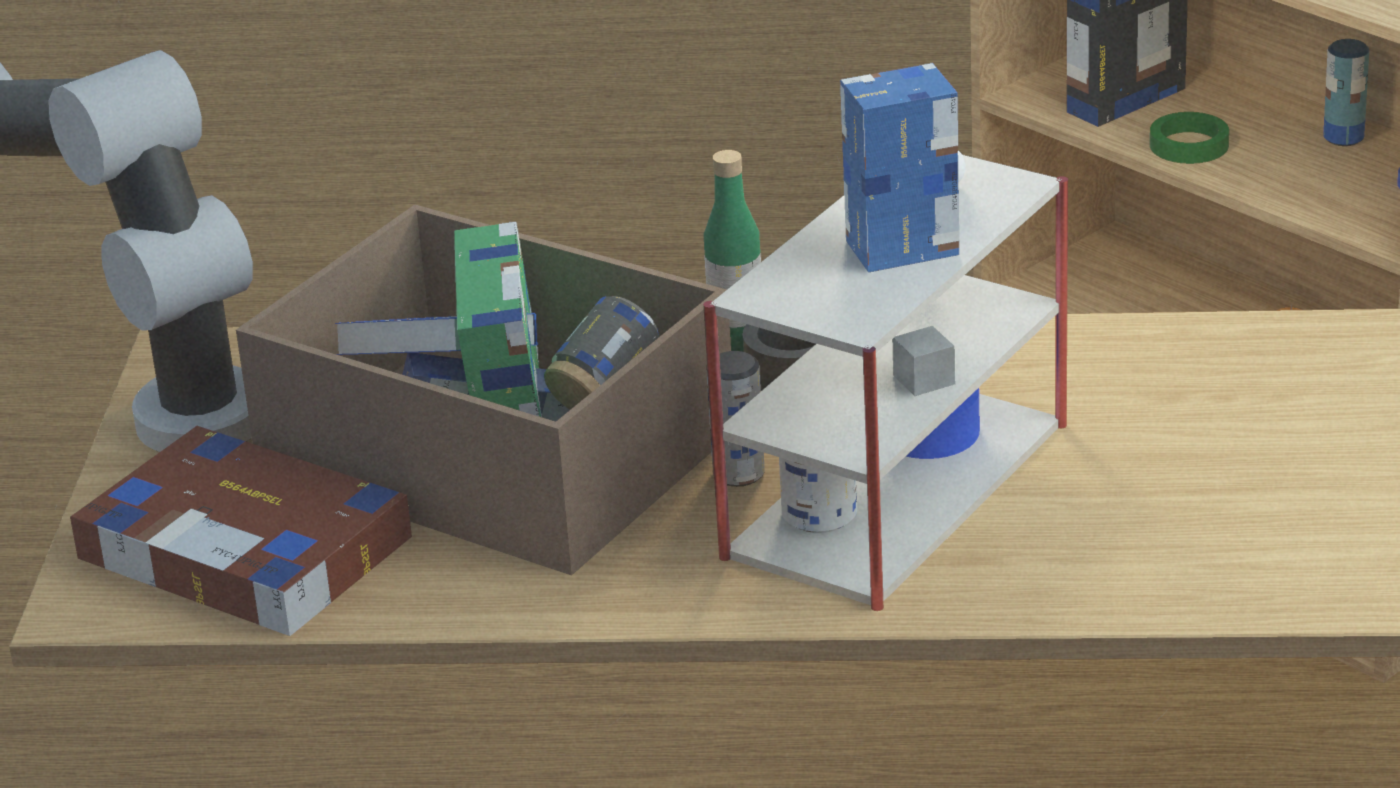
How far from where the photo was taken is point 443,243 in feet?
11.408

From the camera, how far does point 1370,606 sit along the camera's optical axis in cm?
305.4

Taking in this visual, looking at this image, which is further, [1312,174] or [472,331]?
[1312,174]

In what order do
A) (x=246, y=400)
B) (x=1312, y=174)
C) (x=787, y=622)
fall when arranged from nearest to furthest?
(x=787, y=622)
(x=246, y=400)
(x=1312, y=174)

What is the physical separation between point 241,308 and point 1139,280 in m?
1.556

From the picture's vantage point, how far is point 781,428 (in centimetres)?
309.9

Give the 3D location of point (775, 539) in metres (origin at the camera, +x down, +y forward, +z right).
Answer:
(0.143, 3.186, 0.074)

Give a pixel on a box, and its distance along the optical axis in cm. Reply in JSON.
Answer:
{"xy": [242, 529], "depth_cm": 317.8}

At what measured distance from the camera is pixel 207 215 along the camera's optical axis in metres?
3.329

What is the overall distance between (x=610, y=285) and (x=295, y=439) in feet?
1.190

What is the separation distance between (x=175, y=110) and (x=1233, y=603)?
46.00 inches

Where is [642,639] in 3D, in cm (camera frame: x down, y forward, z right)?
(23.3, 307.4, -5.5)

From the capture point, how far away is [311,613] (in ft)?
10.264

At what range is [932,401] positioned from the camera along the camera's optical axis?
123.08 inches

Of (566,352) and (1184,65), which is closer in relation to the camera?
(566,352)

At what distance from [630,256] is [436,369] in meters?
2.126

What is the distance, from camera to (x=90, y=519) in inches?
126.30

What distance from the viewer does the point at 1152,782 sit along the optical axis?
4.136 m
